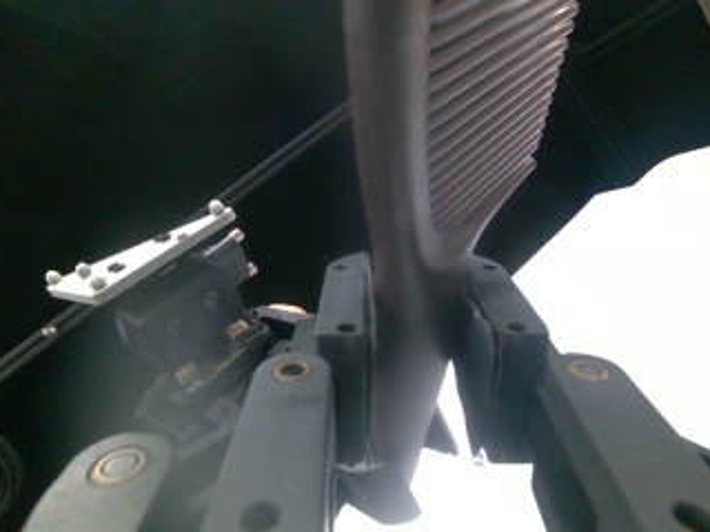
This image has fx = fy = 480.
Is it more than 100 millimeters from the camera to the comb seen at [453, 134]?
No
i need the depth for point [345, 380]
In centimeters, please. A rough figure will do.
Roughly 7 centimeters
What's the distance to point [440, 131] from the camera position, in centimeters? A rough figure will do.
Roughly 7 centimeters
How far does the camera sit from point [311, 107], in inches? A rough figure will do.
Roughly 48 inches
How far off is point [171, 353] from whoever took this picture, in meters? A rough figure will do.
Roughly 0.19 meters
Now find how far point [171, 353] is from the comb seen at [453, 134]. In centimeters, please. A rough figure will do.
Roughly 16 centimeters
